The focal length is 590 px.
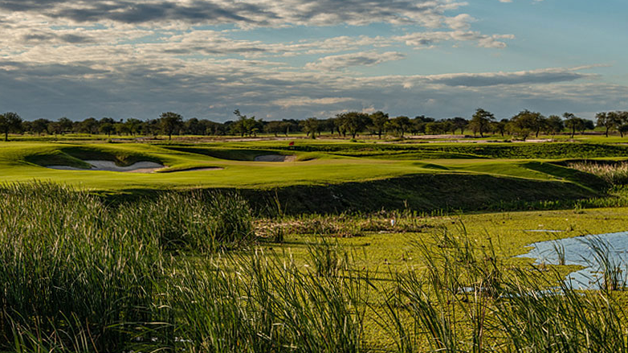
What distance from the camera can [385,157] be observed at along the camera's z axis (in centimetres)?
4887

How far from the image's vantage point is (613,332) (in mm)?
5161

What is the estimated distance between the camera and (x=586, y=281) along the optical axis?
10.2m

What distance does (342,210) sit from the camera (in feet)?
72.5

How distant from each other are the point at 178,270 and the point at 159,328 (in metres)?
0.85

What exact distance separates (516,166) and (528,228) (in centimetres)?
1826

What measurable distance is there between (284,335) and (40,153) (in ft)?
110

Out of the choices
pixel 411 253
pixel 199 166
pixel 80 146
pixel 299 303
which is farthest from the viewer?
pixel 80 146

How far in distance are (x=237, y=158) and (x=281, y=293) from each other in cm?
4183

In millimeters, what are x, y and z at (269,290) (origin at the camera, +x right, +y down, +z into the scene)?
(-527, 1348, 6911)

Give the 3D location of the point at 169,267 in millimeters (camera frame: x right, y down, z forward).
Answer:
(-1929, 1207, 7766)

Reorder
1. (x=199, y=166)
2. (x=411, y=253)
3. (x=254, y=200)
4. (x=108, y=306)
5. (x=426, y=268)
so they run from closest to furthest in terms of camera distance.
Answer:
(x=108, y=306)
(x=426, y=268)
(x=411, y=253)
(x=254, y=200)
(x=199, y=166)

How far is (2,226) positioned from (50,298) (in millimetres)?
2669

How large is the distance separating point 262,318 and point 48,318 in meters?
2.70

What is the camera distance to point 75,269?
737 centimetres

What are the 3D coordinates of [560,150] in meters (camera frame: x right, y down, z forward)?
(24.35, -2.54, 58.28)

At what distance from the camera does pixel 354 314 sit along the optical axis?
26.1ft

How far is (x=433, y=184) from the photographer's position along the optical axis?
85.4ft

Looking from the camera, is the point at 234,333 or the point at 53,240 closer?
the point at 234,333

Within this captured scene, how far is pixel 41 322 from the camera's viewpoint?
7144 millimetres

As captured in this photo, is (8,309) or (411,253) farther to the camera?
(411,253)

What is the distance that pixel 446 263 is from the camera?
7663 millimetres

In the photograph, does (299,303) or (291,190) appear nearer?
(299,303)
